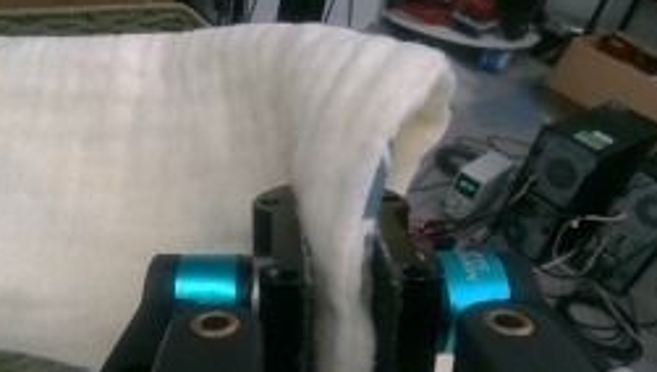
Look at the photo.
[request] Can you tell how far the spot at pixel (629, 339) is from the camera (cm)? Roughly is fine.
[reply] 149
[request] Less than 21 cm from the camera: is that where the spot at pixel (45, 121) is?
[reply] yes
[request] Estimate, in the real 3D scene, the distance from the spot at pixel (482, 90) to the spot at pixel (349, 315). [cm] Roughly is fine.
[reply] 268
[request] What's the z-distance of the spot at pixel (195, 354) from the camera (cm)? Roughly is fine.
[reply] 6
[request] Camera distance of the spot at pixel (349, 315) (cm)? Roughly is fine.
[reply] 8
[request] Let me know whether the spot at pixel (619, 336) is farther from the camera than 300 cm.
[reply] no
